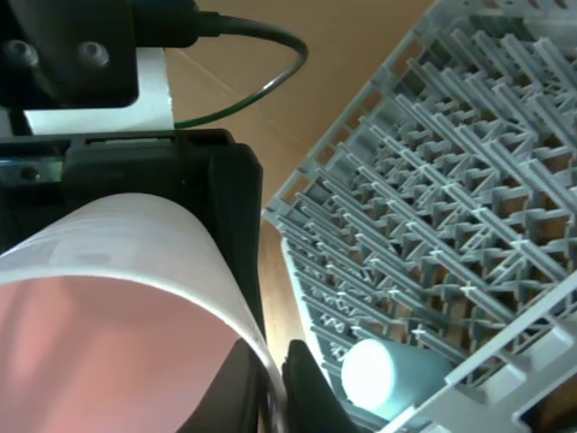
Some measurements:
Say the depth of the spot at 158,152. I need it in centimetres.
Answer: Estimated at 14.2 centimeters.
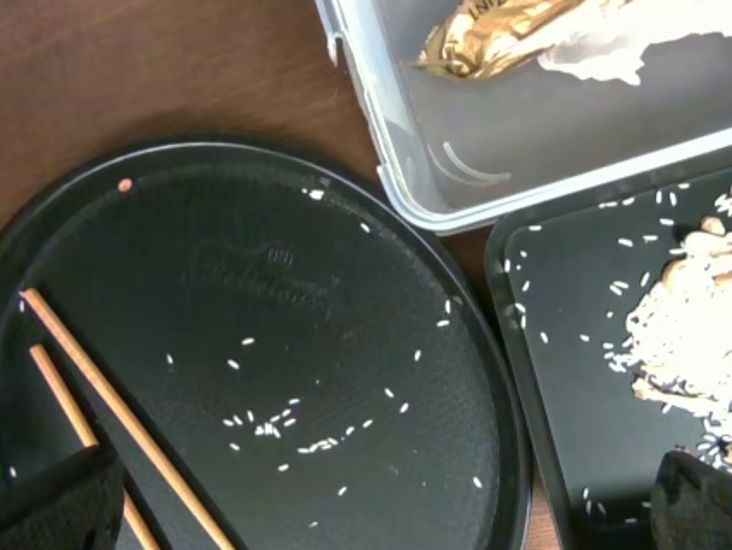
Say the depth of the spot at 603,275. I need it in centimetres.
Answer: Estimated at 28.1 centimeters.
